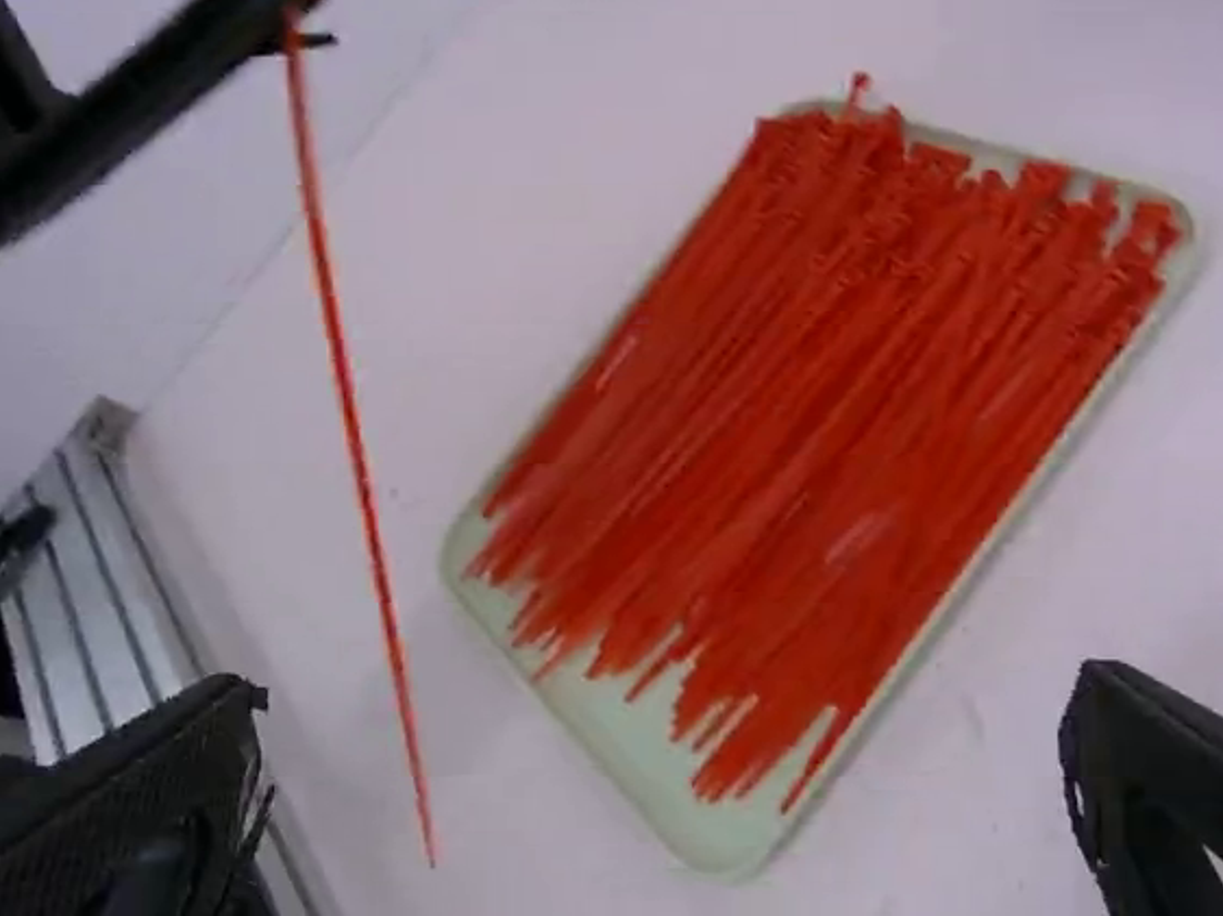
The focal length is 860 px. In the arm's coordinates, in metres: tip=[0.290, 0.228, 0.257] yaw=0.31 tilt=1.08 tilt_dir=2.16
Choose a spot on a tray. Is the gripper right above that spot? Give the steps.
Tray: at (727, 838)
Spot straight below the gripper: (1035, 861)
Offset right in the picture ~ -0.123 m
Offset up in the picture ~ 0.013 m
Picture right, in the arm's axes = (cos(yaw), sin(yaw)) = (cos(0.31), sin(0.31)) = (0.952, 0.305)
Picture up, in the arm's axes = (-sin(yaw), cos(yaw)) = (-0.305, 0.952)
Move = offset right * picture right + offset up * picture up = -0.123 * (0.952, 0.305) + 0.013 * (-0.305, 0.952) = (-0.121, -0.025) m
New position = tip + move = (0.290, 0.228) + (-0.121, -0.025) = (0.169, 0.203) m
Distance to move = sqrt((-0.121)**2 + (-0.025)**2) = 0.124 m
Lined up (within 0.02 m)? 0.124 >= 0.02, so no
